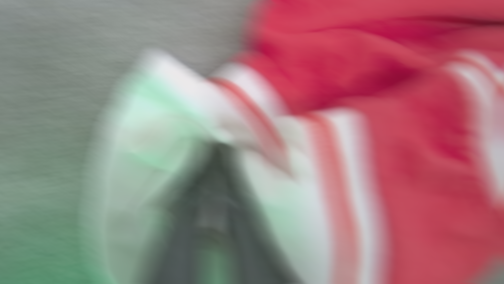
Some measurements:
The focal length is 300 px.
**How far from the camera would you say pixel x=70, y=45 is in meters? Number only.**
0.11

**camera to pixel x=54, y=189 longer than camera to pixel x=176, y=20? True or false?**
False

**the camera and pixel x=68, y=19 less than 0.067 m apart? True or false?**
False

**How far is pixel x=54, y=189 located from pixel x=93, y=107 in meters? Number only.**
0.03

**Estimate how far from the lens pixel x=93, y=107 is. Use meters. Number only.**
0.10

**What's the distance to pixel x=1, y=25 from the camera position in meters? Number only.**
0.10

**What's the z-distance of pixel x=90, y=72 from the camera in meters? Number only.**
0.11

